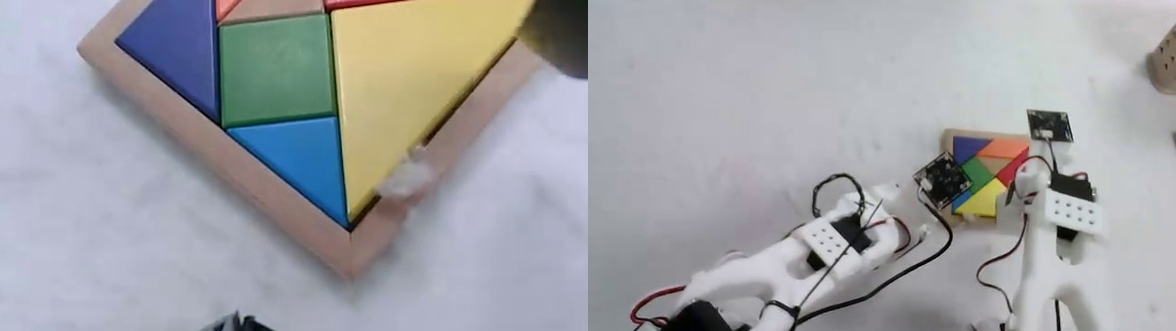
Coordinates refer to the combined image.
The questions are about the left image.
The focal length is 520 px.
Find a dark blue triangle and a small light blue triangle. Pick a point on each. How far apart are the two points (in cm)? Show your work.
Dark blue triangle: at (176, 31), depth ≈ 17.0 cm
Small light blue triangle: at (298, 153), depth ≈ 15.6 cm
Offset in the image plane ≈ 5.7 cm
Depth offset = 17.0 - 15.6 = 1.4 cm
Straight-line distance = √(offset in the image plane² + depth offset²) = √(5.7² + 1.4²) = 5.9 cm
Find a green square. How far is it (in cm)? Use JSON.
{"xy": [278, 67], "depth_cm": 16.2}
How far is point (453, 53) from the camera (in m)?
0.155
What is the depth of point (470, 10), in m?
0.157
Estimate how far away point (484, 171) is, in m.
0.153
